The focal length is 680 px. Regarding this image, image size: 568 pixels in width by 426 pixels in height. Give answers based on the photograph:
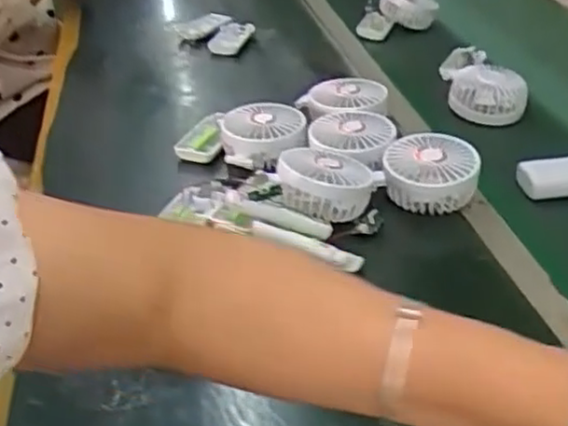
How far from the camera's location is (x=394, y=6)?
1.03 meters

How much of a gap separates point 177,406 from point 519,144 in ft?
1.71

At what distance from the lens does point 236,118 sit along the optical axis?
714 mm

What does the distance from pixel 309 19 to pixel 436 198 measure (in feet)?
1.78

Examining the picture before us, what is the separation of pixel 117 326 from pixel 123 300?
0.01 meters

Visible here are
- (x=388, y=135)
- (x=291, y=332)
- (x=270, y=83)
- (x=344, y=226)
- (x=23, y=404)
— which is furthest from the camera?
(x=270, y=83)

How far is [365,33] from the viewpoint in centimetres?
103.5

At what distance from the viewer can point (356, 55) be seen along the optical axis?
963mm

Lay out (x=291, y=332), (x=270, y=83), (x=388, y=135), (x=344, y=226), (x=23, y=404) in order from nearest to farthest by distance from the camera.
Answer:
(x=291, y=332) → (x=23, y=404) → (x=344, y=226) → (x=388, y=135) → (x=270, y=83)

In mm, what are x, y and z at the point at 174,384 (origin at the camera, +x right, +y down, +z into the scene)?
(-76, 119, 472)

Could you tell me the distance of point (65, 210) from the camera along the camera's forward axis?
1.118ft

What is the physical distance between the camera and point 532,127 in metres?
0.80

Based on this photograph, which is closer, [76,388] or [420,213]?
[76,388]

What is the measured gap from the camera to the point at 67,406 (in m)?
0.46

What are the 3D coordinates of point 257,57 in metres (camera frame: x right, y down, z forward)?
(-0.036, -0.216, 0.947)

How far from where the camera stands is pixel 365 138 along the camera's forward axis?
0.67m

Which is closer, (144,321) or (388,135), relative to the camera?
(144,321)

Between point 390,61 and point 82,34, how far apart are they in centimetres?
47.3

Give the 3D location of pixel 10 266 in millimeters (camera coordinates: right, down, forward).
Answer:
(-108, 21, 271)

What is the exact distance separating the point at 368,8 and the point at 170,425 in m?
0.76

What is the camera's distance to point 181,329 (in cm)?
33.5

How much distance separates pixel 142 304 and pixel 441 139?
401 mm

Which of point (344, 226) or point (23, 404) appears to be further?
point (344, 226)
